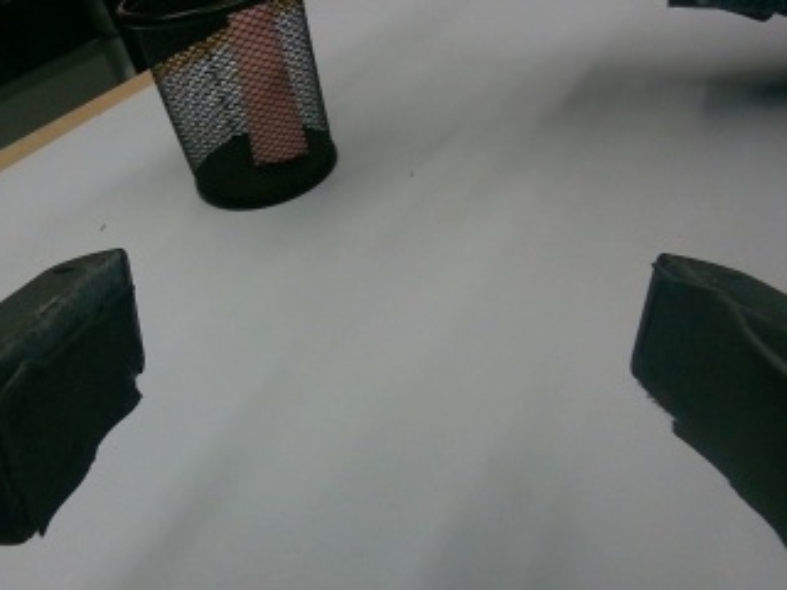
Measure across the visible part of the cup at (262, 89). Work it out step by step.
Actual size ≈ 7.5 cm
Edges: (167, 110), (318, 77)
Apparent size = √((318 - 167)² + (110 - 77)²) = 155 px
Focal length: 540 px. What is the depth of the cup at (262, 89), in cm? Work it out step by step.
Depth = focal length × actual size / apparent size = 540 × 7.5 / 155 = 26.1 cm
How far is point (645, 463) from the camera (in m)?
0.149
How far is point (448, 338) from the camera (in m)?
0.196
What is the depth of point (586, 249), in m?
0.218
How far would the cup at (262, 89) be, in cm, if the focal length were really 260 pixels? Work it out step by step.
Depth = focal length × actual size / apparent size = 260 × 7.5 / 155 = 12.6 cm
